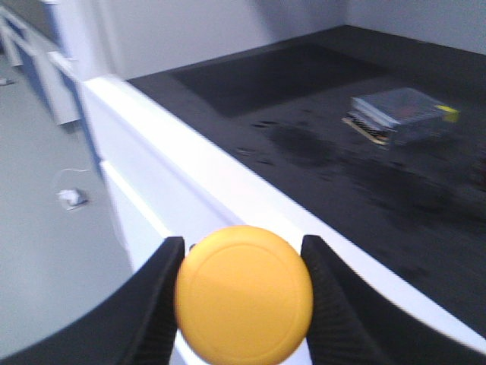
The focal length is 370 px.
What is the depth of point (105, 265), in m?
1.556
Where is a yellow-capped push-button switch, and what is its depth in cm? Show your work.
Location: (244, 285)
Endpoints: (175, 295), (311, 295)
Size in pixels = 311 - 175 = 136 px
Physical size ≈ 3.6 cm
Distance from the camera = focal length × physical size / size in pixels = 370 × 3.6 / 136 = 9.8 cm
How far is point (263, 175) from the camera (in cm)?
49.3
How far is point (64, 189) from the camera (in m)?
2.003
